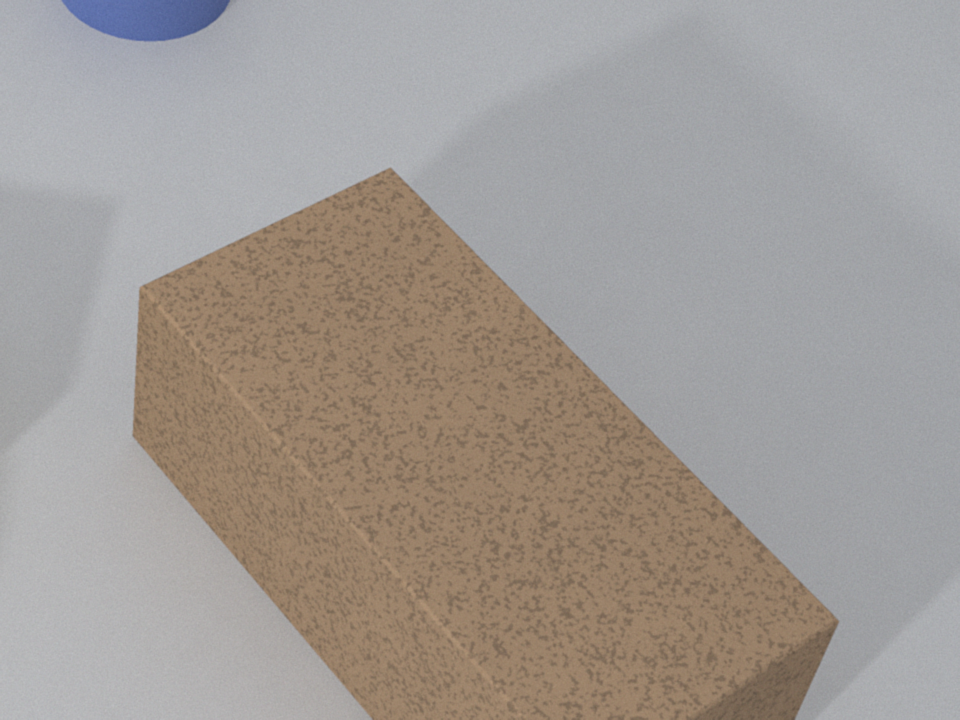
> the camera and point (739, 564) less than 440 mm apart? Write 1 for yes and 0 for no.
0
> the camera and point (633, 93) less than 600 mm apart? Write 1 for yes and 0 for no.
0
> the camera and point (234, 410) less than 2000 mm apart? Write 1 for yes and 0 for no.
1
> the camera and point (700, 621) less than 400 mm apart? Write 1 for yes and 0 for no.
0
